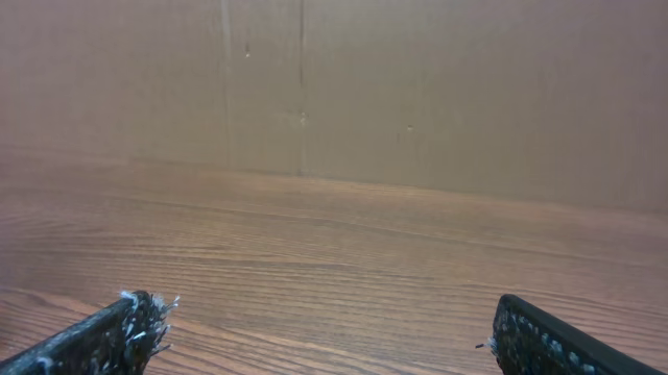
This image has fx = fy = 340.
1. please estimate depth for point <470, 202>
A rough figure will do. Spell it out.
fifty-eight centimetres
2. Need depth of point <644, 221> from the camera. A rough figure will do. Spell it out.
fifty-three centimetres
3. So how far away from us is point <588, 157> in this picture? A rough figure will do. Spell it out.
fifty-five centimetres
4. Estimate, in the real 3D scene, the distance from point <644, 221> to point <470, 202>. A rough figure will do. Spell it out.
twenty-six centimetres
